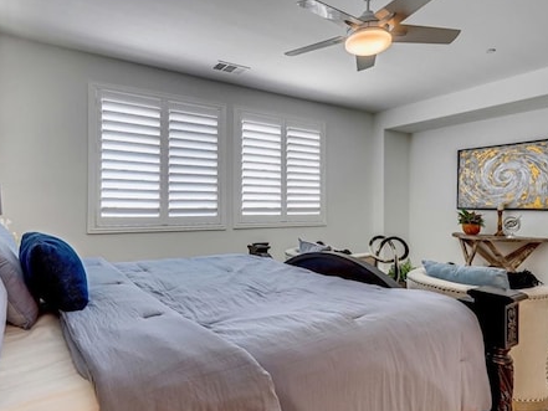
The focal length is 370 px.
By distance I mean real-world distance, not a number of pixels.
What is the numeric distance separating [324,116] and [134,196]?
307 cm

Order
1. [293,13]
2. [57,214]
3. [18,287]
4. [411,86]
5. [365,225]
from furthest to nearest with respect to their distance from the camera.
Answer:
[365,225]
[411,86]
[57,214]
[293,13]
[18,287]

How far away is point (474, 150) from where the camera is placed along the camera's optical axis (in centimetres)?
536

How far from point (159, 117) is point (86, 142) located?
2.67 feet

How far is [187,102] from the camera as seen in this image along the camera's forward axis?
4283mm

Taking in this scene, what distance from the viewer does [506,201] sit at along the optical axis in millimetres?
4990

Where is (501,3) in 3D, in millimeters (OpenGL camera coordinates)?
(1734, 1544, -2858)

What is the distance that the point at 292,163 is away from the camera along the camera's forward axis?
204 inches

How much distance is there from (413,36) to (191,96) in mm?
2591

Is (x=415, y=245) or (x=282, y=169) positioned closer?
(x=282, y=169)

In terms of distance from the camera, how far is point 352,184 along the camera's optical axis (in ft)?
19.2

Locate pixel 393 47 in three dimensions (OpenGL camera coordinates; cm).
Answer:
(116, 154, -364)

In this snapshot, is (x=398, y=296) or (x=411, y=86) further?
(x=411, y=86)

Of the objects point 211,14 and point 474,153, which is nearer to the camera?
point 211,14

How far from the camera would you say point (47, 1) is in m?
2.77

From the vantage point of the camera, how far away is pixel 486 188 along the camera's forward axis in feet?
17.0

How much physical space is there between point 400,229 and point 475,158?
5.09ft

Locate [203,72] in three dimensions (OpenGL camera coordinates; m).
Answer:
(-0.82, 1.53, -4.23)

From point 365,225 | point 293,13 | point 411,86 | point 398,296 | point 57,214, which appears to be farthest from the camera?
point 365,225

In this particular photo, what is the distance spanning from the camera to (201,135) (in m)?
4.38

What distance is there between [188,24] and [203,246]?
2399mm

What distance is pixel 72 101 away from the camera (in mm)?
3626

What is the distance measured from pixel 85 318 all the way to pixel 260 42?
9.88 feet
